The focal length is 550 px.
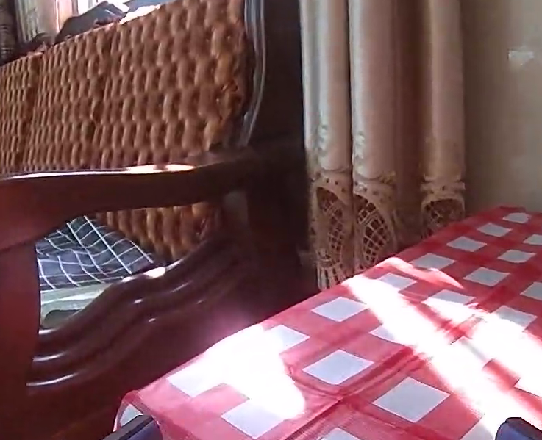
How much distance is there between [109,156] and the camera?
3.488 feet

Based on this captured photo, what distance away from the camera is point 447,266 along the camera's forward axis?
46.7 cm

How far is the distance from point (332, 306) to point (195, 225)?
451 mm

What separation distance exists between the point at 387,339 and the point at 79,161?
3.220 ft

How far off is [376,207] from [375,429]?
0.430 m

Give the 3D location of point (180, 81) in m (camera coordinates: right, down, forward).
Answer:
(-0.152, -0.232, 0.892)

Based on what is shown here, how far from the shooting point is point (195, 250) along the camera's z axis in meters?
0.784

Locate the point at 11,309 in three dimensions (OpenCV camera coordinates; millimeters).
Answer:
(-284, 89, 546)

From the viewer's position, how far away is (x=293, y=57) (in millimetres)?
779

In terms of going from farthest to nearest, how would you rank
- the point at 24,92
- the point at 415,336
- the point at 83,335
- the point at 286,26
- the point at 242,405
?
the point at 24,92
the point at 286,26
the point at 83,335
the point at 415,336
the point at 242,405

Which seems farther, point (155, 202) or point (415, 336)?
point (155, 202)

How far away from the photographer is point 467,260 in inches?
18.86

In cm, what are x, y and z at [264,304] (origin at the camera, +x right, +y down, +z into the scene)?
(-1.0, 12.2, 79.2)

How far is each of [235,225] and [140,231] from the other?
0.243 m

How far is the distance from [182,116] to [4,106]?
1.117m

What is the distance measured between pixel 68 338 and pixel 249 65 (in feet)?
1.507

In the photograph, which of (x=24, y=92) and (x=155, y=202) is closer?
(x=155, y=202)

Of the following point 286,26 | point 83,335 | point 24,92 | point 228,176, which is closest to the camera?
point 83,335

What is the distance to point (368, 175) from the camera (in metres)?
0.662

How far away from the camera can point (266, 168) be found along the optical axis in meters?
0.754

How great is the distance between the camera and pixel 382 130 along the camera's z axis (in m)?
0.652

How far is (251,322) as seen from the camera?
78.1cm
